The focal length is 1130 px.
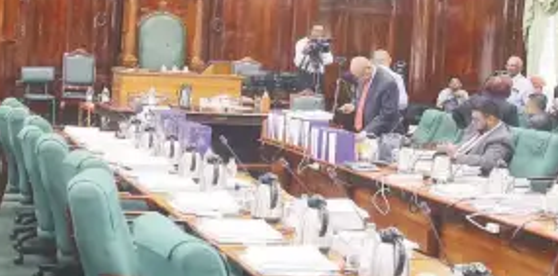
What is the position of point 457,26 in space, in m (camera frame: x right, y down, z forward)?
(2.23, -1.40, 14.12)

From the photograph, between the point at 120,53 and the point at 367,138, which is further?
the point at 120,53

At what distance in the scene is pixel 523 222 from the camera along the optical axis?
4.63 metres

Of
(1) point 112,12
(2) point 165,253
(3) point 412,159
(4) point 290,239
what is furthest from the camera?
(1) point 112,12

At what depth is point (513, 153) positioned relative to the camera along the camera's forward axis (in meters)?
6.76

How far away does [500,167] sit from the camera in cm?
557

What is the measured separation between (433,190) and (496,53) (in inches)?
359

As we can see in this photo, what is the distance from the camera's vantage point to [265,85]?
38.2 ft

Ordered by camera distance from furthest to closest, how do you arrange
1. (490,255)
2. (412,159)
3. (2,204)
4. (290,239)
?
(2,204)
(412,159)
(490,255)
(290,239)

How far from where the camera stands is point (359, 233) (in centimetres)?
371

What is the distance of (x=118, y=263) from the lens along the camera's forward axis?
11.6ft

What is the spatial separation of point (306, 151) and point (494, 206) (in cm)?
226

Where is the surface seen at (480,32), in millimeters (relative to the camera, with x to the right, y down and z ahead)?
(2538, -1330, 14202)

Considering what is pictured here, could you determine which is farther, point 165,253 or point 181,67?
point 181,67

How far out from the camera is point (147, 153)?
6727 millimetres

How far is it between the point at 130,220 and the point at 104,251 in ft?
3.95

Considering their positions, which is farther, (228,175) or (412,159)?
(412,159)

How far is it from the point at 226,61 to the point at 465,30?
3.37 m

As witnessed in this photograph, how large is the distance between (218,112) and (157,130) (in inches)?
95.1

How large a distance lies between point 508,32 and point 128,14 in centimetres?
485

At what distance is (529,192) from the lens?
18.1 ft

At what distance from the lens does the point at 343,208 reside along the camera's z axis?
4.12 meters

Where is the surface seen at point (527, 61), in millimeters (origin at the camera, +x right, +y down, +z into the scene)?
(3083, -947, 13975)
